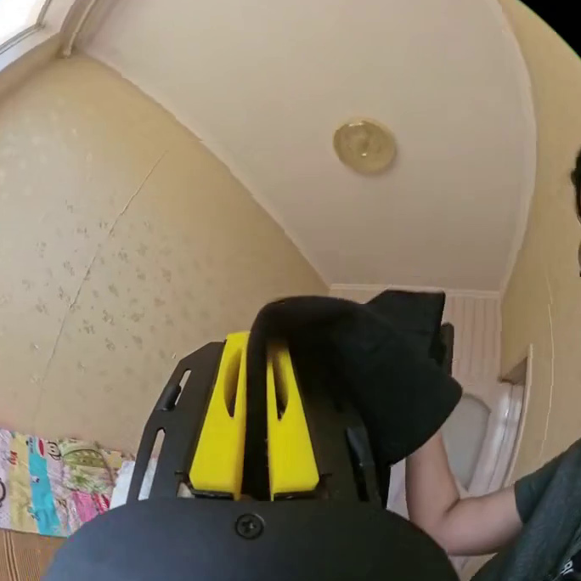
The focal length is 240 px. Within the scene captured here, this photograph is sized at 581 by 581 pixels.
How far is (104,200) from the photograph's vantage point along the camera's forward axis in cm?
114.7

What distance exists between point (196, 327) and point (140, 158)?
1275 millimetres

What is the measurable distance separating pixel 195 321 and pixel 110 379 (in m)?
0.663

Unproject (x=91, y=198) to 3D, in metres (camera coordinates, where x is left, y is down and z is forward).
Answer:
(1.148, -0.624, 1.085)

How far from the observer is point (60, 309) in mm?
873

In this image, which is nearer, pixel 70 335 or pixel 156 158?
pixel 70 335

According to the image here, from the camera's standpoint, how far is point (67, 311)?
2.957 feet

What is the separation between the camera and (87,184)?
1072 millimetres

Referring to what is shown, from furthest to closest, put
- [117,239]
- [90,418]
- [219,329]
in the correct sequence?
[219,329] > [117,239] > [90,418]

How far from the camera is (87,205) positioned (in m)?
1.062

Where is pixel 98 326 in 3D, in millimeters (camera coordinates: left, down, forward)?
(1034, 148, 1019)

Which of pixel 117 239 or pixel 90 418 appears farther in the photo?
pixel 117 239

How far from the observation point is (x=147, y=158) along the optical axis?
4.593 feet

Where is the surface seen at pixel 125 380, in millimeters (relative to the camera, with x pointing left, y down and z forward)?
(930, 470, 1071)

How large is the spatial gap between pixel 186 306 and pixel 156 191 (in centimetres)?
82.9

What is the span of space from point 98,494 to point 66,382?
60.1 cm

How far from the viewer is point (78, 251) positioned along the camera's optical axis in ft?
3.275

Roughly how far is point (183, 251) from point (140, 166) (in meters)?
0.702

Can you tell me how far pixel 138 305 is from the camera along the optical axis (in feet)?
4.035

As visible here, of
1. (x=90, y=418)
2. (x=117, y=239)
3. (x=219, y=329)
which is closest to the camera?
(x=90, y=418)

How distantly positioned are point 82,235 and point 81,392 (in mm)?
872

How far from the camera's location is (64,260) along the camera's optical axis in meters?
0.927

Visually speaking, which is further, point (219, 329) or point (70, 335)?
point (219, 329)
